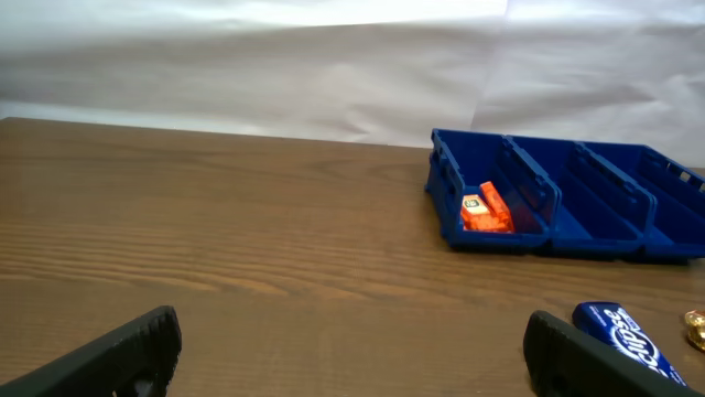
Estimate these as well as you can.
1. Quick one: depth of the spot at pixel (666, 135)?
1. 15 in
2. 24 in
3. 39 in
2
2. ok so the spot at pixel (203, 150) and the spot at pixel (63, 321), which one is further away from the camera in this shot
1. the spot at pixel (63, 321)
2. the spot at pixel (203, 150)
2
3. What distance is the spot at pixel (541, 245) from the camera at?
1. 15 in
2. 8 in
1
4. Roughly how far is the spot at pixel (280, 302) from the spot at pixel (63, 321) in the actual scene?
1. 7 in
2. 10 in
1
